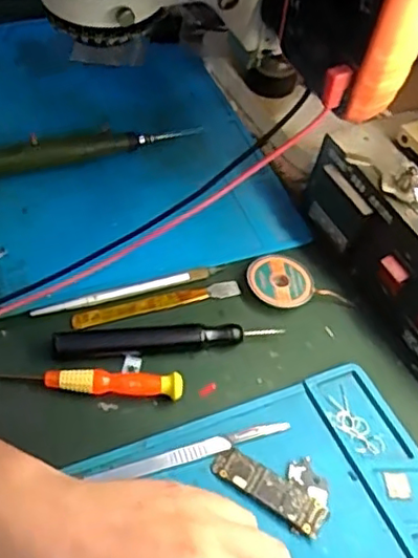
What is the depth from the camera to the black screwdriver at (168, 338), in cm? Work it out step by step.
Opposite edges: (52, 347), (285, 330)
True size across the view ≈ 15.3 cm
Size in pixels = √((285 - 52)² + (347 - 330)²) = 234 px
Focal length ≈ 630 px
Distance from the camera = focal length · true size / size in pixels = 630 · 15.3 / 234 = 41.2 cm
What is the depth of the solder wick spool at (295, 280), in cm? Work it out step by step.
Opposite edges: (246, 269), (352, 305)
True size across the view ≈ 7.9 cm
Size in pixels = √((352 - 246)² + (305 - 269)²) = 112 px
Distance from the camera = focal length · true size / size in pixels = 630 · 7.9 / 112 = 44.4 cm
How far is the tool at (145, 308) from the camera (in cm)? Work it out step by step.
Opposite edges: (70, 322), (239, 285)
True size across the view ≈ 12.1 cm
Size in pixels = √((239 - 70)² + (322 - 285)²) = 173 px
Distance from the camera = focal length · true size / size in pixels = 630 · 12.1 / 173 = 44.1 cm
